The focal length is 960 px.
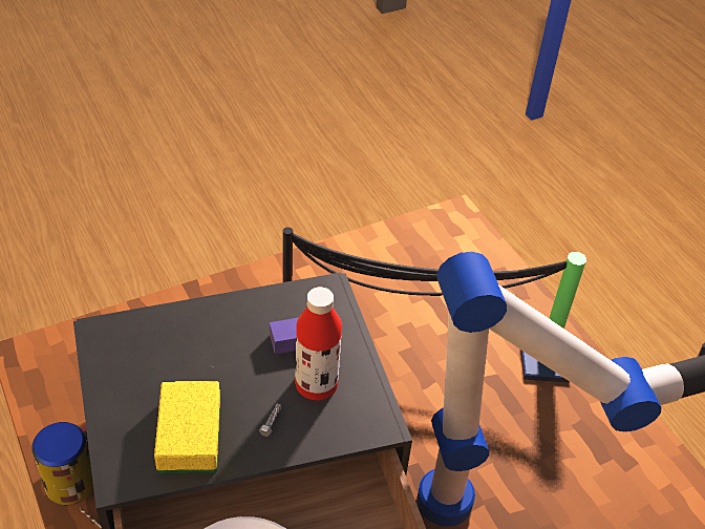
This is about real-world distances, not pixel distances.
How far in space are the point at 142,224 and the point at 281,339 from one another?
5.120 feet

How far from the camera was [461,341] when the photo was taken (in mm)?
1108

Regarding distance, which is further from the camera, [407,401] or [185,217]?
[185,217]

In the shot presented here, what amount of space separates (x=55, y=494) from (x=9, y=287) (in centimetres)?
126.1

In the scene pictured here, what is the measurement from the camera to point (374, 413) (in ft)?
3.855

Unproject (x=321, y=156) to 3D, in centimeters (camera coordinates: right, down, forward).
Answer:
(-9.5, -32.9, 292.5)

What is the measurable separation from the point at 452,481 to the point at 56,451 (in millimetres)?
549

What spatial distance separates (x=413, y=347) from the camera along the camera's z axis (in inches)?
63.56

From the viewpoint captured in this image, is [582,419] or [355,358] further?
[582,419]

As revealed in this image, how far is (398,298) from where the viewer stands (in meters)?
1.691

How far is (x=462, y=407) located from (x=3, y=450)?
1.340 meters

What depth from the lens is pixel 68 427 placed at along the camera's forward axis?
133.4 cm

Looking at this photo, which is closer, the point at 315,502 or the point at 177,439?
the point at 177,439

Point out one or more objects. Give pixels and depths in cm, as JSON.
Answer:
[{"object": "sponge", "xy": [188, 427], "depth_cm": 110.1}, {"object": "bottle", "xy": [318, 346], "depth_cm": 110.9}, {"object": "bolt", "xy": [266, 427], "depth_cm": 113.6}, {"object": "can", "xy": [63, 463], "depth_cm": 129.6}]

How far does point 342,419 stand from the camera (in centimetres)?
116.6

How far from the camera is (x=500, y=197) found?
2834mm

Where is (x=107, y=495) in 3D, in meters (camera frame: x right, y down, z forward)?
(-0.278, 0.262, 1.073)

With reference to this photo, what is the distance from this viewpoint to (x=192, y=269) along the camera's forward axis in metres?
2.565
